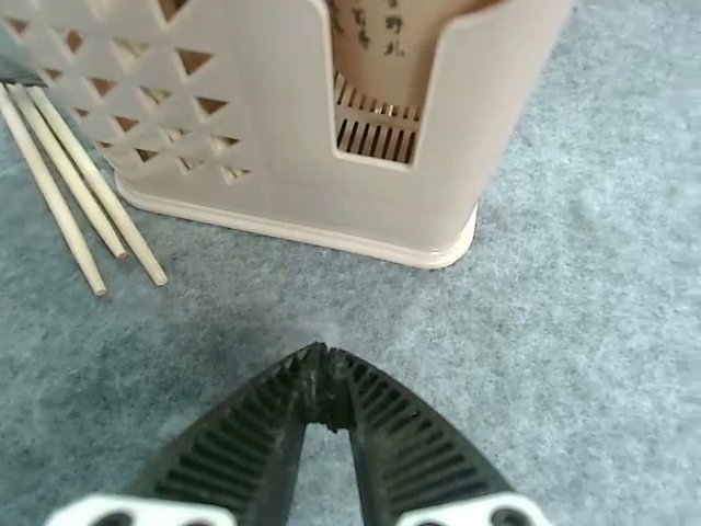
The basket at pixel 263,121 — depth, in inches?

5.3 inches.

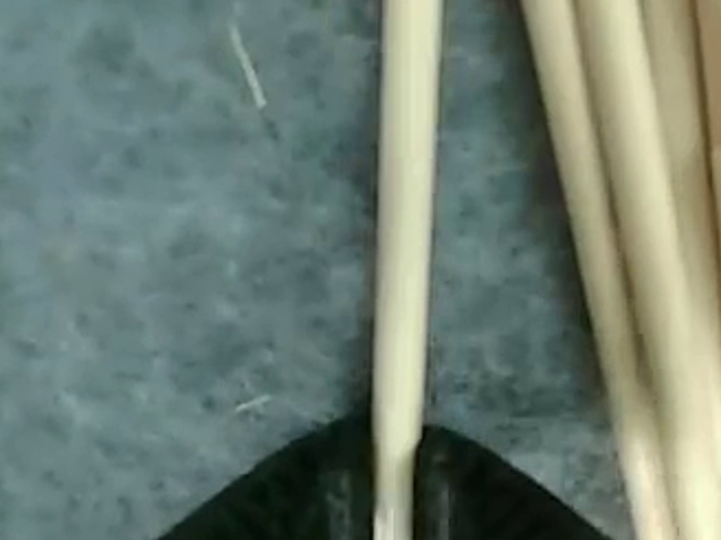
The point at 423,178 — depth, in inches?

4.0 inches.

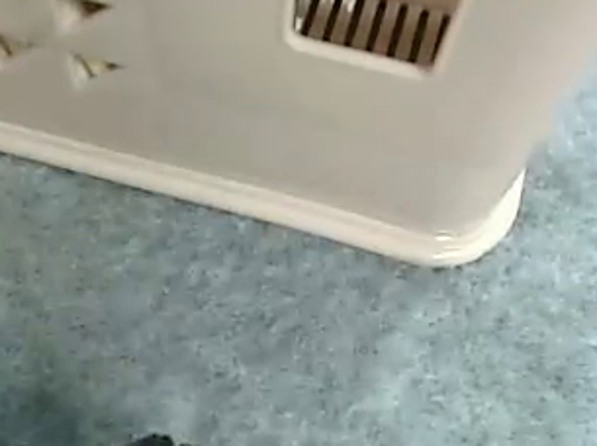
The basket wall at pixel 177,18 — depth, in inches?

5.5 inches.

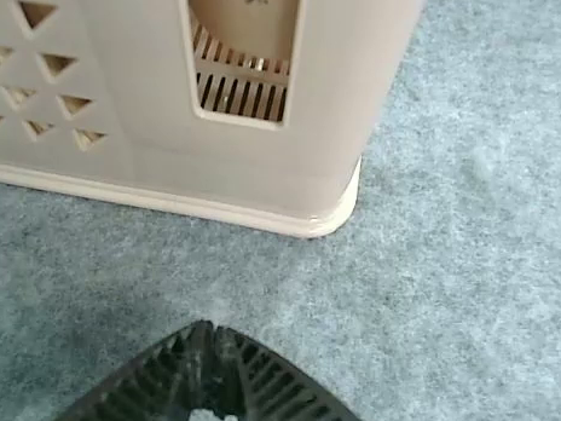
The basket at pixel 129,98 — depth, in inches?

5.5 inches.

